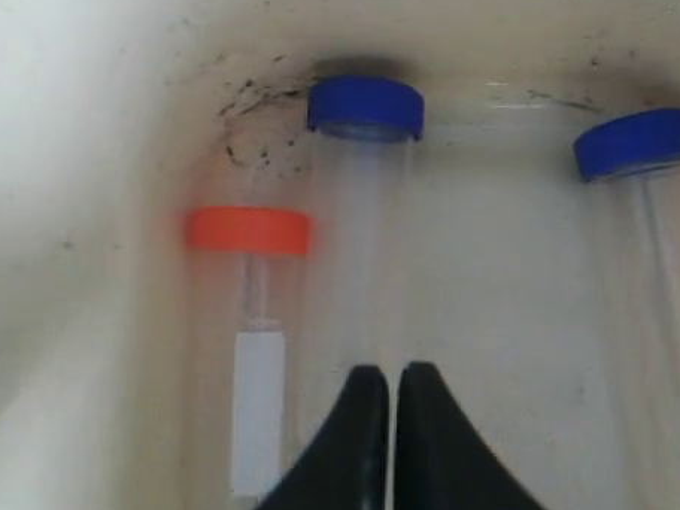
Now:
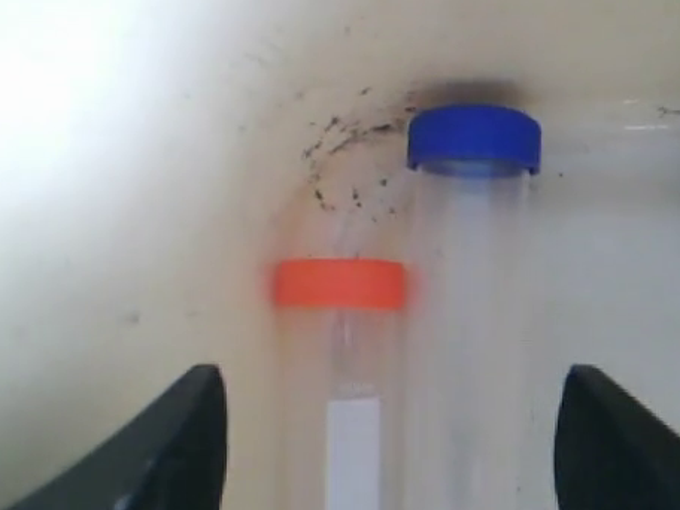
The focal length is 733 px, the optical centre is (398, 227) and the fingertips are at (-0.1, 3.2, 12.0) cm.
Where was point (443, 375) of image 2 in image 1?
[339, 313]
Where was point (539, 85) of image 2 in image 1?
[424, 64]
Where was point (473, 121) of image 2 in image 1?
[366, 91]
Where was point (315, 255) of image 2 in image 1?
[229, 204]
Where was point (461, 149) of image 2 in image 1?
[357, 115]
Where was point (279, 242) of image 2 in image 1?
[193, 192]
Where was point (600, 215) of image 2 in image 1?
[472, 179]
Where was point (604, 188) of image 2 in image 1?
[477, 156]
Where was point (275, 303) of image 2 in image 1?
[189, 245]
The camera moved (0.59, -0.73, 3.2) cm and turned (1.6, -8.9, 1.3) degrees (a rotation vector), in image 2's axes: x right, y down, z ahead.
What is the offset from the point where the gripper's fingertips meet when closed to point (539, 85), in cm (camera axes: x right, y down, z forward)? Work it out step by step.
In image 1: (424, 64)
Lens distortion: small
Corrected for the turn = (424, 64) rotated by (-1.6, 8.9, -1.3) degrees = (536, 81)
Parallax in y = 81 - 85 = -4 px, too small to triangulate
Depth by eye: about 19.2 cm
Right of the camera = (x - centre x) * depth / focal length = (539 - 398) * 19.2 / 733 = 3.7 cm
Down from the camera = (y - centre y) * depth / focal length = (85 - 227) * 19.2 / 733 = -3.7 cm
From the fingertips = (right, down, depth) - fingertips = (3.7, -3.7, 19.2) - (-0.1, 3.2, 12.0) = (3.8, -6.9, 7.2) cm
Between the fingers? no
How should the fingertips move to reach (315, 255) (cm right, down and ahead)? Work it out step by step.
In image 1: (229, 204)
Lens distortion: small
Corrected for the turn = (229, 204) rotated by (-1.6, 8.9, -1.3) degrees = (345, 227)
Parallax in x = 345 - 315 = 30 px
Pixels from centre = 345 - 398 = -53 px
Depth = (focal length * move right - pixels from centre * move ahead) / parallax = (733 * 0.59 - (-53) * 3.2) / 30 = (432.47 - (-169.6)) / 30 = 602.07 / 30 = 20.1 cm
Right of the camera = (x - centre x) * depth / focal length = (315 - 398) * 20.1 / 733 = -2.3 cm
Down from the camera = (y - centre y) * depth / focal length = (255 - 227) * 20.1 / 733 = 0.8 cm
From the fingertips = (right, down, depth) - fingertips = (-2.3, 0.8, 20.1) - (-0.1, 3.2, 12.0) = (-2.2, -2.4, 8.1) cm
Between the fingers? no
